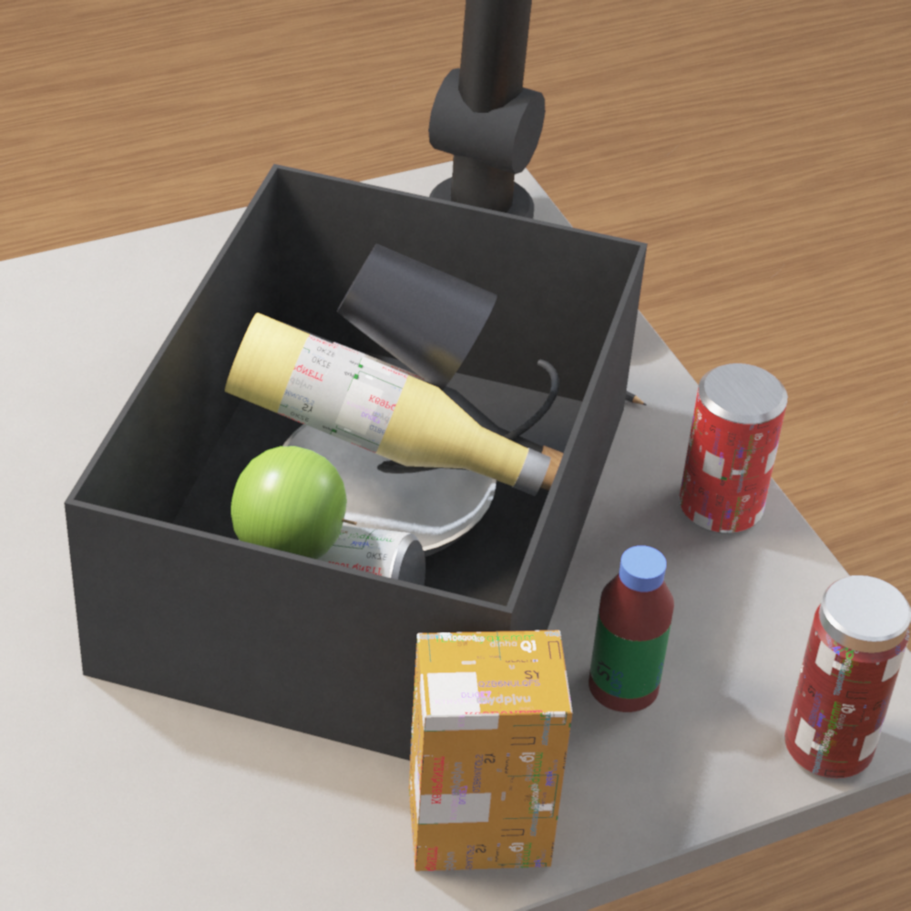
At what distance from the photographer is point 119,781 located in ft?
4.57

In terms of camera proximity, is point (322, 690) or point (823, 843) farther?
point (823, 843)

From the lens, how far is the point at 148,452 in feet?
4.83

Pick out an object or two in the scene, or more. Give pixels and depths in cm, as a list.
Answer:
- bottle (631,633): 140.3 cm
- cup (417,312): 148.6 cm

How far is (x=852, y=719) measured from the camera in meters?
1.38

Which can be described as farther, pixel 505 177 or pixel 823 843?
pixel 823 843

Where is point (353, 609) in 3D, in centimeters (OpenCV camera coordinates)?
(-6.6, 9.8, 133.1)

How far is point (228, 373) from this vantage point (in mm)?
1619

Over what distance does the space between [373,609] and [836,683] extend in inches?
12.07

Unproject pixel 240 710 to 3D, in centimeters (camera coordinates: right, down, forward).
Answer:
(-14.9, 17.6, 143.3)

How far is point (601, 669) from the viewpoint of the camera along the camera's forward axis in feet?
4.73

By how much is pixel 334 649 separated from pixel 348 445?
0.920 feet

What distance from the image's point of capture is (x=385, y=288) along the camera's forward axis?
4.877 feet

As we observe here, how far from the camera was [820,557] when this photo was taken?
1580 mm

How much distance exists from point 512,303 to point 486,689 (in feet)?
1.53

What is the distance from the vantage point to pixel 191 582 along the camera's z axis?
1.36 meters

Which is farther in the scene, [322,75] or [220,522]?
[322,75]

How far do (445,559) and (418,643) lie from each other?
0.27 metres
